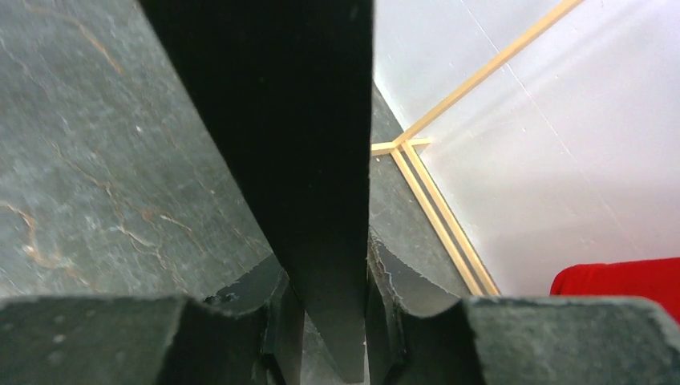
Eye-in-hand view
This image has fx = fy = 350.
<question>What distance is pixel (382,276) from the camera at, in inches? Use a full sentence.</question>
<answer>Pixel (382,276) lies at roughly 3.5 inches from the camera.</answer>
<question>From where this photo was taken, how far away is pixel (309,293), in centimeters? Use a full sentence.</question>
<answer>The range from the camera to pixel (309,293) is 10.2 centimeters.</answer>
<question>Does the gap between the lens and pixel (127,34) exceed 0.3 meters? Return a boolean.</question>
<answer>true</answer>
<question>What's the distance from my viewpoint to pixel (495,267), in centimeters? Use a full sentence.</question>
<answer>The depth of pixel (495,267) is 73.0 centimeters.</answer>
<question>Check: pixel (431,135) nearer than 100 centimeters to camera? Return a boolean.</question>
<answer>true</answer>
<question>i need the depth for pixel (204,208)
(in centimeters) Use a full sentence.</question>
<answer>Relative to the camera, pixel (204,208) sits at a depth of 38.6 centimeters.</answer>
